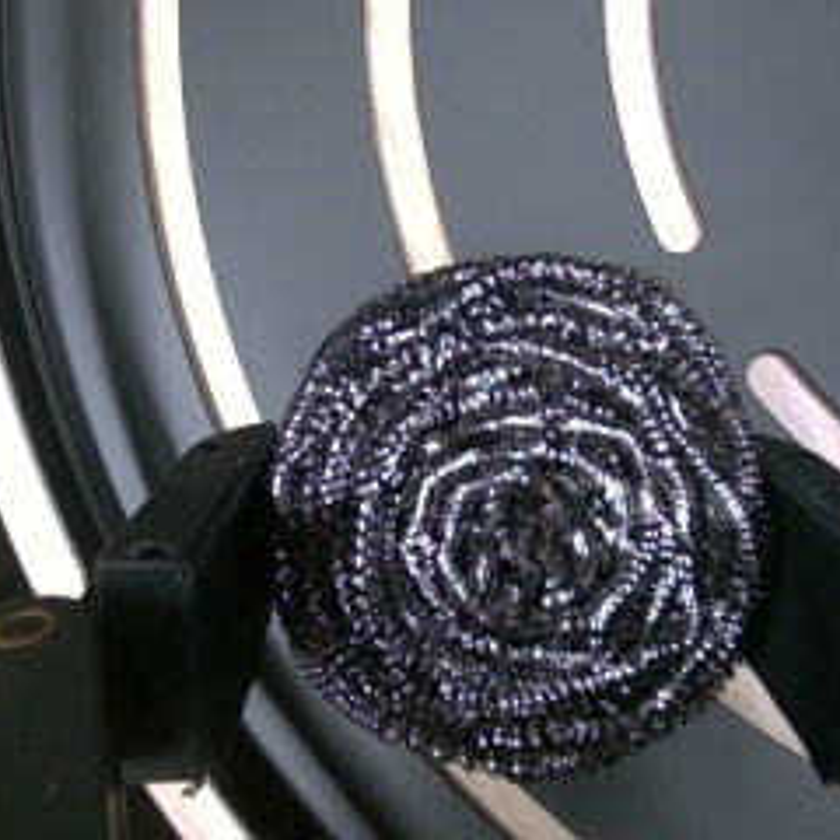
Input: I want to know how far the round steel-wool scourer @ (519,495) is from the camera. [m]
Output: 0.068 metres
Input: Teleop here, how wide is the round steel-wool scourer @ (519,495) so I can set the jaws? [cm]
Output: 4.6 centimetres
